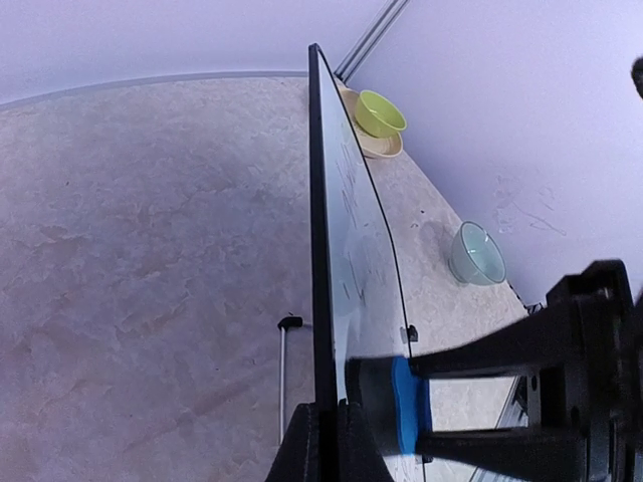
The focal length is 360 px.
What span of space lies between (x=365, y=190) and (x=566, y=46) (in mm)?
631

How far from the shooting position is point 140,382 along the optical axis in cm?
25.2

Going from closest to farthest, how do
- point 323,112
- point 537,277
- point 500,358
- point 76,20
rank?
point 500,358 < point 323,112 < point 76,20 < point 537,277

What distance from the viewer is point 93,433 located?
0.208m

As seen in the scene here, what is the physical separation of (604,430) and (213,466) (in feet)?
0.905

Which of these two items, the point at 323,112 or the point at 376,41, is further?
the point at 376,41

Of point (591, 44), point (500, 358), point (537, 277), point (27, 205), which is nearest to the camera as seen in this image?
point (500, 358)

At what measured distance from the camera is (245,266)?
0.373m

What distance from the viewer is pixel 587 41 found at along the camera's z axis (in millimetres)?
467

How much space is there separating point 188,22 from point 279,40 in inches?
8.38

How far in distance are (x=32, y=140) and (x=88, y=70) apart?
0.150 metres

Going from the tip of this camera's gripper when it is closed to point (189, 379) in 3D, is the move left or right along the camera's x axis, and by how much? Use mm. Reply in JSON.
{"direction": "left", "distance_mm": 116}

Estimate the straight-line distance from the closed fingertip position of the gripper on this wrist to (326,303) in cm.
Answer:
3.6

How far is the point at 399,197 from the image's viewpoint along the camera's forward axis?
61.7 centimetres

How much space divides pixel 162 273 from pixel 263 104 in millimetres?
355

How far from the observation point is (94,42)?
35.2 centimetres

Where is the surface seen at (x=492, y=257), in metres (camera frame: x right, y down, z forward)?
(0.303, 0.028, 0.583)

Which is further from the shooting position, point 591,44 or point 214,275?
point 591,44

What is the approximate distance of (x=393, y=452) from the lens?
0.342 ft

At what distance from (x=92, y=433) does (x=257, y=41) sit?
2.061 ft

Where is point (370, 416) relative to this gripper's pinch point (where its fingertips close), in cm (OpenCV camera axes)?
(1.5, 0.8, 1.5)

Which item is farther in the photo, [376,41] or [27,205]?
[376,41]

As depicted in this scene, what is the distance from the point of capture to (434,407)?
402 millimetres

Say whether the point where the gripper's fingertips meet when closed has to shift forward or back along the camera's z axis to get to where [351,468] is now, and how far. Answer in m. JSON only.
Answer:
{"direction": "back", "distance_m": 0.032}

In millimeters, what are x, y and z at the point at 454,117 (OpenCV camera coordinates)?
(292, -273, 714)

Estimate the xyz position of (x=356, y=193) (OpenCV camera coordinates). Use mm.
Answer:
(19, -27, 195)

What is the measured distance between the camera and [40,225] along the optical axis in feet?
0.868
